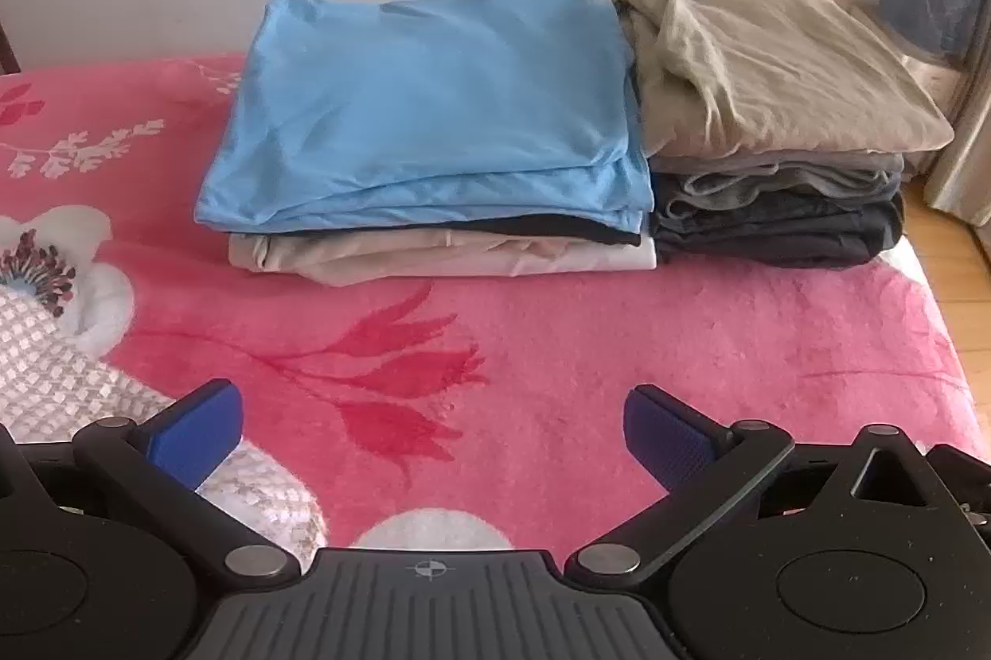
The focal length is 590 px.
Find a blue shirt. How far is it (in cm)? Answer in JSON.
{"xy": [431, 106], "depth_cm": 39.1}
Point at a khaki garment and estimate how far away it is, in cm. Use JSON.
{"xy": [790, 83], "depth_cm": 37.2}
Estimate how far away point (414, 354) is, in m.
0.394
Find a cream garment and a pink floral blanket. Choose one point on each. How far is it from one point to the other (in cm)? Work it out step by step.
Cream garment: pixel (447, 254), depth: about 39.2 cm
Pink floral blanket: pixel (591, 361), depth: about 38.6 cm
Offset in the image plane: about 12.1 cm
Depth offset = 39.2 - 38.6 = 0.6 cm
Straight-line distance = sqrt(offset in the image plane^2 + depth offset^2) = sqrt(12.1^2 + 0.6^2) = 12.1 cm
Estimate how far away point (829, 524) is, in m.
0.060
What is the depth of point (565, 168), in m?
0.358
